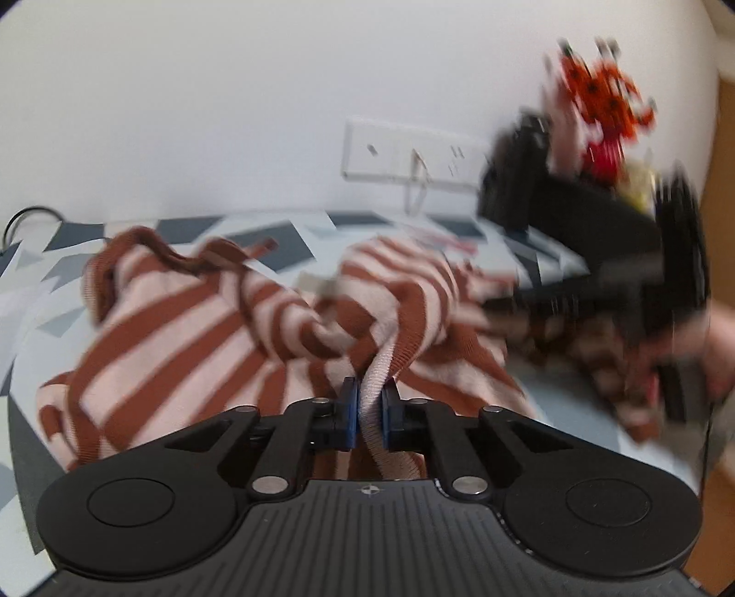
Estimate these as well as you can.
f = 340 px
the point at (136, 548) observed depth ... 1.4 in
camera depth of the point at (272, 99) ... 17.1 in
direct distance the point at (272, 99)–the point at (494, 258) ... 16.3 in
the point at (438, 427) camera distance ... 3.4 in
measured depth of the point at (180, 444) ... 2.8 in
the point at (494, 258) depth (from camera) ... 19.2 in
